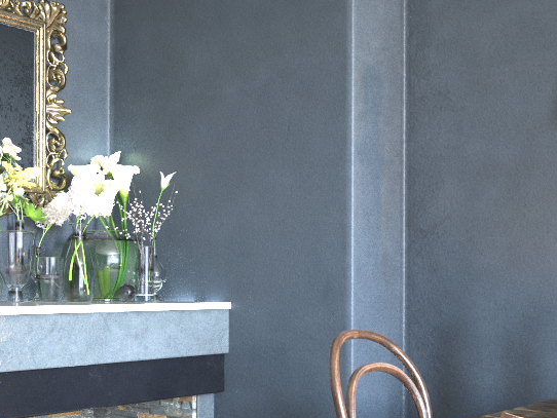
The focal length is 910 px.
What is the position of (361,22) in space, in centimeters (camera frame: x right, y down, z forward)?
(25, -57, 284)

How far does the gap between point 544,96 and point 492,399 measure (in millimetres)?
917

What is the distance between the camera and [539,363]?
2.67 meters

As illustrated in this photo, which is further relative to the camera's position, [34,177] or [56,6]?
[56,6]

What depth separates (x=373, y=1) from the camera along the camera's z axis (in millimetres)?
2897

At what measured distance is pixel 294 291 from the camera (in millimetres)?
2871

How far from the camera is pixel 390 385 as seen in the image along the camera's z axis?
2879 mm

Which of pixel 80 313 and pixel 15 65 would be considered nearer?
pixel 80 313

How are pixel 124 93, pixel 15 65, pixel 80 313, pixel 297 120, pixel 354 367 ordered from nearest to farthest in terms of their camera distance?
pixel 80 313
pixel 354 367
pixel 297 120
pixel 15 65
pixel 124 93

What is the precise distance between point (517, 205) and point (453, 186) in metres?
0.22

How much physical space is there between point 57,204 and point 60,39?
2.03 feet

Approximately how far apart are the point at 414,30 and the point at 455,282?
0.83 metres

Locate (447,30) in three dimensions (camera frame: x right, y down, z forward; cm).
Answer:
(53, -56, 294)

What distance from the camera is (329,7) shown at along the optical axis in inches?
113

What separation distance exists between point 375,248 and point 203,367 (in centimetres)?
68

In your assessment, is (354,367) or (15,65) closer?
(354,367)

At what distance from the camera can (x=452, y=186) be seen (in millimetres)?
2887

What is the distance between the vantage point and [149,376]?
2.76m

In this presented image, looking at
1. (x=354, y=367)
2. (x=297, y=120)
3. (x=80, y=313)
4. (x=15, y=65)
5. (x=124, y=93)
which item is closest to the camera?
(x=80, y=313)

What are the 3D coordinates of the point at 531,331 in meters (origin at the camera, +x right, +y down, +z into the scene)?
(0.75, 0.36, 2.69)

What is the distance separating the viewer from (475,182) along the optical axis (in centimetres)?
284

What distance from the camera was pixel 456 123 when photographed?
2896mm

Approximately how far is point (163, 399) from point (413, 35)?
1418 mm
